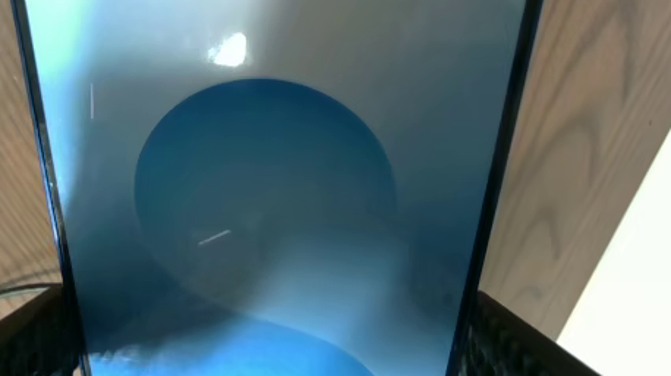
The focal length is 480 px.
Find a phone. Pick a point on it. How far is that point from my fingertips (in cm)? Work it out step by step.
Where the fingertips would meet: at (266, 316), depth ≈ 9.5 cm
Phone: at (276, 31), depth ≈ 7.0 cm
Ahead = object depth − fingertip depth = 7.0 − 9.5 = -2.5 cm
Right of the fingertips ≈ 0.2 cm
Down from the fingertips ≈ -5.1 cm
Distance = √(ahead² + right² + down²) = √((-2.5)² + 0.2² + (-5.1)²) = 5.7 cm
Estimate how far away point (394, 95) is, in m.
0.073
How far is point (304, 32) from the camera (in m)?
0.070
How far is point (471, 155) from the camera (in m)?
0.076
